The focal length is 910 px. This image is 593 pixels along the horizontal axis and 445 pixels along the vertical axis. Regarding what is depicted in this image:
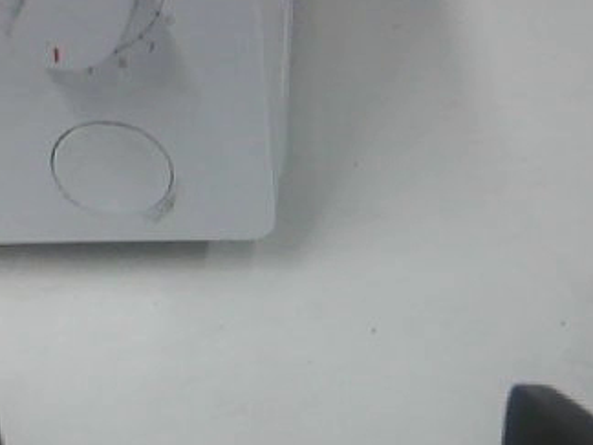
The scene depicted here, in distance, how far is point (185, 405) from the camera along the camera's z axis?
9.56 inches

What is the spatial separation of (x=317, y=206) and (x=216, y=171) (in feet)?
0.200

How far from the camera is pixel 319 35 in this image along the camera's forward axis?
39.6 cm

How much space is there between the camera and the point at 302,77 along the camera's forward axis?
371 mm

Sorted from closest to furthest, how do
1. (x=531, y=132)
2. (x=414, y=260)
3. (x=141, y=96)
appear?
(x=141, y=96) < (x=414, y=260) < (x=531, y=132)

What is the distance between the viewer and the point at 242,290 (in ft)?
0.909

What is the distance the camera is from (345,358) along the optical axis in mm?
258

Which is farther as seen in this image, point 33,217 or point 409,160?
point 409,160

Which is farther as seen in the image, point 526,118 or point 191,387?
point 526,118

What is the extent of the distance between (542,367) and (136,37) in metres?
0.141

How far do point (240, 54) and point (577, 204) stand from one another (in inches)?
5.48

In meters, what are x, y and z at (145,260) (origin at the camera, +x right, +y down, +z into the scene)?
(-0.048, 0.012, 0.286)

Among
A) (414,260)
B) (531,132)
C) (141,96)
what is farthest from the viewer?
(531,132)

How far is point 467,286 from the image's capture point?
281mm

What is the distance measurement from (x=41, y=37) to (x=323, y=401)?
0.118 metres

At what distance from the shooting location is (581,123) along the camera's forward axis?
350 millimetres

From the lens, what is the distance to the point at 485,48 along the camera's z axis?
39.1cm

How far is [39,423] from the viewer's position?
237 millimetres

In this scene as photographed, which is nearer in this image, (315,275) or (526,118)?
(315,275)

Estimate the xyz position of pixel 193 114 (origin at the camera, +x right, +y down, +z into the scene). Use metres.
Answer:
(-0.028, -0.029, 0.244)

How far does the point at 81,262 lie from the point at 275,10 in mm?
99

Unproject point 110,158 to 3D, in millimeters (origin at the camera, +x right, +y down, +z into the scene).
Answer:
(-52, -18, 253)

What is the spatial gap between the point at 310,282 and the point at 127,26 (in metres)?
0.102
